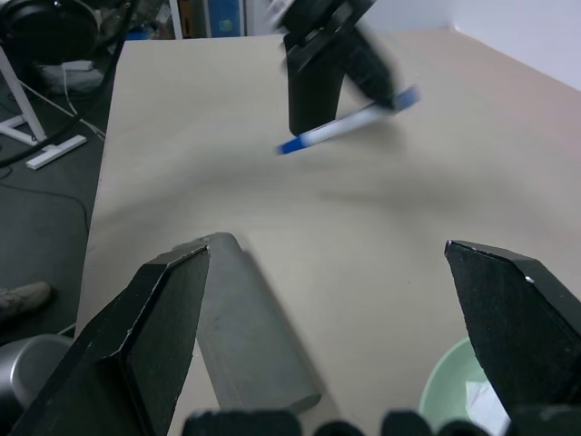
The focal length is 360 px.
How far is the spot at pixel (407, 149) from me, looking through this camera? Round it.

45 centimeters.

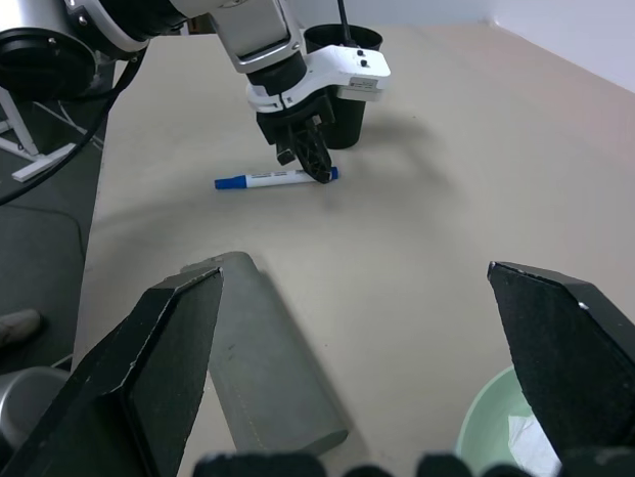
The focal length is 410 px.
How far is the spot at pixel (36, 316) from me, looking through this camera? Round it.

103 centimeters.

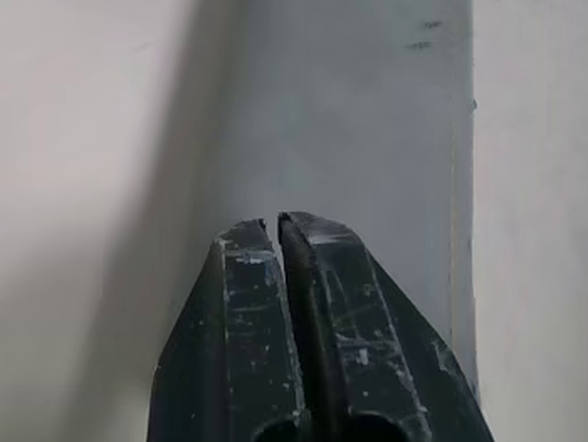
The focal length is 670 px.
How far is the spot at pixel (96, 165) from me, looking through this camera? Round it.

14 centimeters.

